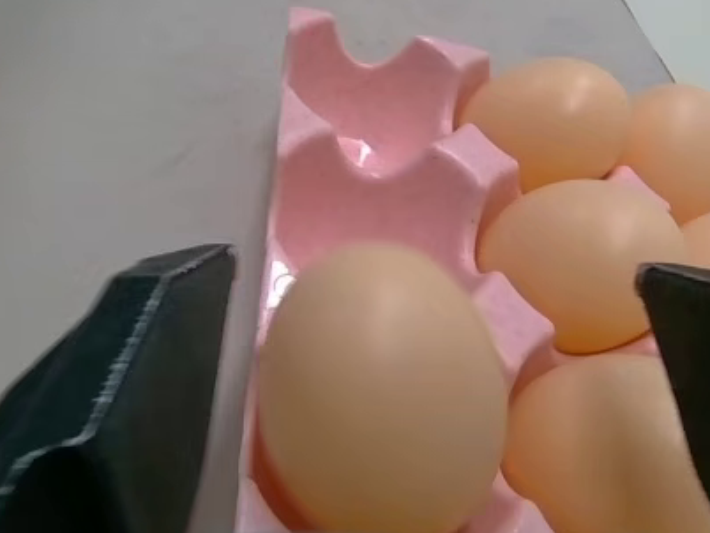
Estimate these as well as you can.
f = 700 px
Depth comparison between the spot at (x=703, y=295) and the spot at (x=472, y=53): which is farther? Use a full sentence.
Measured from the camera, the farther of the spot at (x=703, y=295) and the spot at (x=472, y=53) is the spot at (x=472, y=53).
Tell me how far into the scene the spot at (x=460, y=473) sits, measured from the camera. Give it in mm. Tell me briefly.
The depth of the spot at (x=460, y=473) is 102 mm.
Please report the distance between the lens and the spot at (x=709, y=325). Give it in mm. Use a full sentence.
The distance from the camera to the spot at (x=709, y=325) is 82 mm.
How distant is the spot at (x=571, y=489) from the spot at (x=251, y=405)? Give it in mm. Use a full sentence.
As the crow flies, the spot at (x=251, y=405) to the spot at (x=571, y=489) is 55 mm.
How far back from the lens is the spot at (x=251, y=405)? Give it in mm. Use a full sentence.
In camera coordinates, the spot at (x=251, y=405) has a depth of 112 mm.
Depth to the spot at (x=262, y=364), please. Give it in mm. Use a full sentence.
The picture puts the spot at (x=262, y=364) at a depth of 111 mm.
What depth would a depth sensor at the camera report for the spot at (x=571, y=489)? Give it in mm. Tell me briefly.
The depth of the spot at (x=571, y=489) is 117 mm.
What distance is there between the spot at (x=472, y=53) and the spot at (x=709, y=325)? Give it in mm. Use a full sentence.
The distance separating the spot at (x=472, y=53) and the spot at (x=709, y=325) is roughly 119 mm.
